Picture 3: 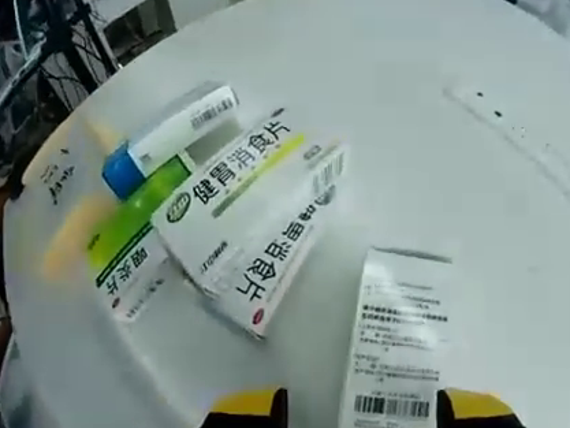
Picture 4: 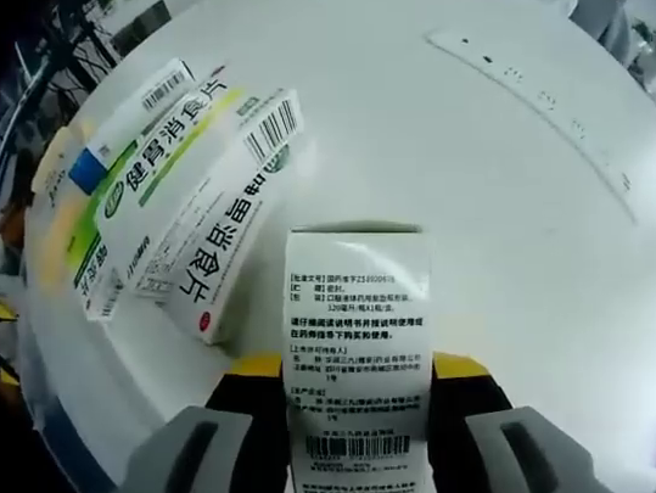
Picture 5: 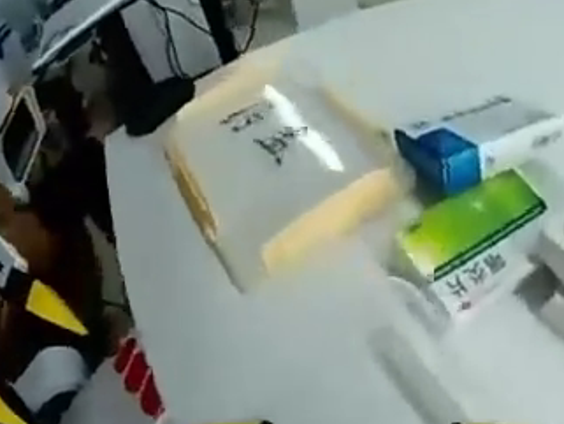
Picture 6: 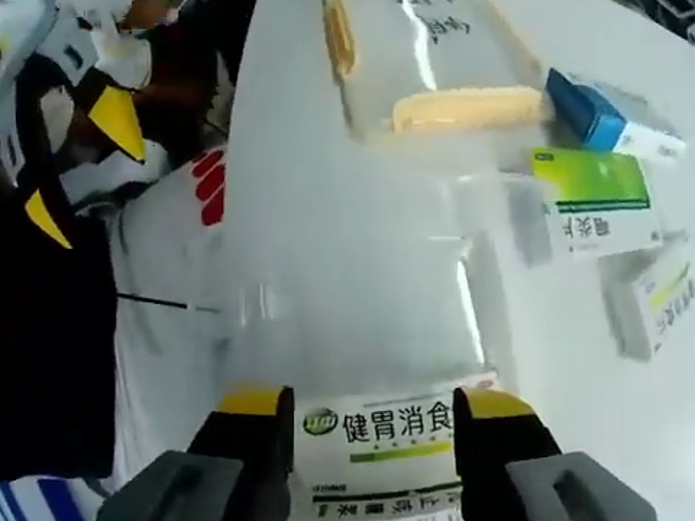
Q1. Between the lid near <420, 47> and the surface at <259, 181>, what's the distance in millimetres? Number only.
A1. 170

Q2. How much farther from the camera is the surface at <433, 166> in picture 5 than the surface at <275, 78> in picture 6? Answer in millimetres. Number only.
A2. 34

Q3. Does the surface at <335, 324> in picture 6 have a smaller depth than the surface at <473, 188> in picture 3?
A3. Yes.

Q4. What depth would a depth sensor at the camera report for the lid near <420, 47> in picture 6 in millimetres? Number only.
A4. 204

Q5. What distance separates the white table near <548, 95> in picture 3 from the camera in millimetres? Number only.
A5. 273

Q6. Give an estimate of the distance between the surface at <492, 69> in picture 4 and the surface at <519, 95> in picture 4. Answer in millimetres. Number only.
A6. 38

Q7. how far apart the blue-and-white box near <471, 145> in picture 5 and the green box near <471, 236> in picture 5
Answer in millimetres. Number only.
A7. 67

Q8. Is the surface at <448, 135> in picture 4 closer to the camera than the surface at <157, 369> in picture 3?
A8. Yes.

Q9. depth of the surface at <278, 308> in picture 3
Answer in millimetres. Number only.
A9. 190

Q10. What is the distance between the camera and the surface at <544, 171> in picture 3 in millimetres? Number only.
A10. 212

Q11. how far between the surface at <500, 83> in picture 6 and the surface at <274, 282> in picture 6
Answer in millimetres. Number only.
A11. 231

